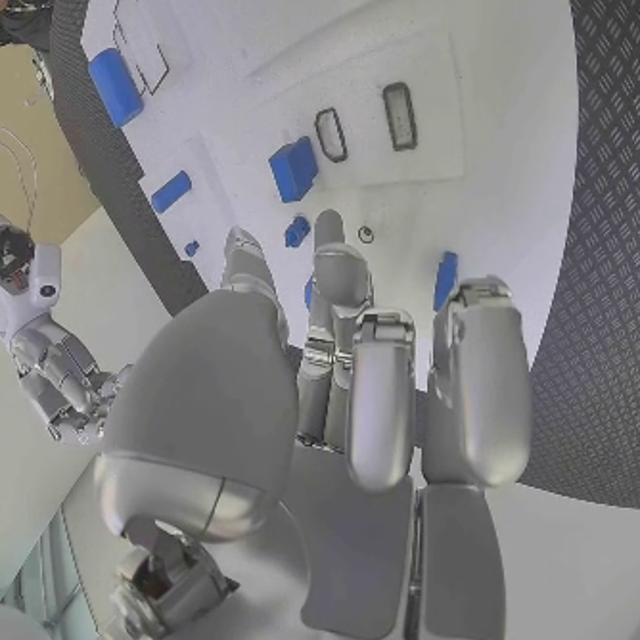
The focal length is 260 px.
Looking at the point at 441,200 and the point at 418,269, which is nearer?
the point at 441,200

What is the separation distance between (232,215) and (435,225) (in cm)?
16.6

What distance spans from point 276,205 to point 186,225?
0.438ft

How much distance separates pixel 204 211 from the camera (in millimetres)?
219

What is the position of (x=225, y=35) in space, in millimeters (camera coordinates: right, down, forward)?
(-48, -129, 104)

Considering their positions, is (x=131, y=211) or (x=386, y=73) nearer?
(x=386, y=73)

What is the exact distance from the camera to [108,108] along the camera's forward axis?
5.92 inches

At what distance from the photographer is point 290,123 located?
127 mm

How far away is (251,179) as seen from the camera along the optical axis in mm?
174

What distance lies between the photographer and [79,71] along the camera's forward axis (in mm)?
188

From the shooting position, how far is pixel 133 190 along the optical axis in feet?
1.009

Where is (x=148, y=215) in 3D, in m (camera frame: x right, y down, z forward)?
(-0.262, -0.129, 0.329)

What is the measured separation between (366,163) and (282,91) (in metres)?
0.056

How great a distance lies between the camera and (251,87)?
0.408 feet

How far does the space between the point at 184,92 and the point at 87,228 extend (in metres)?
1.442

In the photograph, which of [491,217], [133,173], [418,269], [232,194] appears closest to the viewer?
[491,217]

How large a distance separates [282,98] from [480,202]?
0.358 ft

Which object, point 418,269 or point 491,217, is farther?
point 418,269

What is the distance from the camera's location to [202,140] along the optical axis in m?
0.172

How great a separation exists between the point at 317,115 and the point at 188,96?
4.48 inches

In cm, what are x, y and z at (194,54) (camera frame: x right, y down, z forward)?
(-7.8, -14.1, 12.2)

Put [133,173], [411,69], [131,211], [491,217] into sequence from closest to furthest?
[411,69], [491,217], [133,173], [131,211]

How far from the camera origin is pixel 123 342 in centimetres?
125.1
